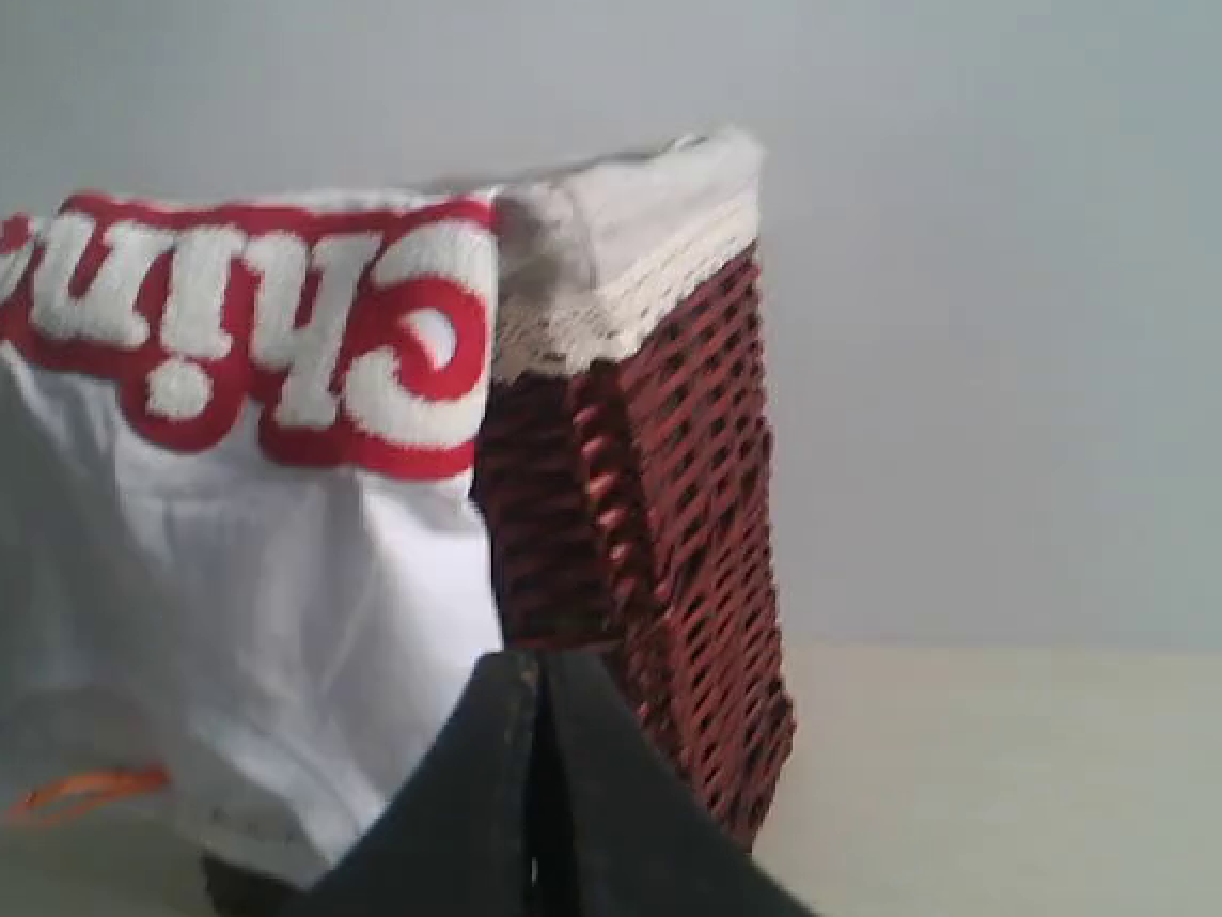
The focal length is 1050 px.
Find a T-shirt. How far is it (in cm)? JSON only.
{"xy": [199, 520], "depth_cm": 32.7}
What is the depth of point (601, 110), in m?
0.630
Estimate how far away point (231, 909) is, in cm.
55.5
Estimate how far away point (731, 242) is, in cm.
45.8
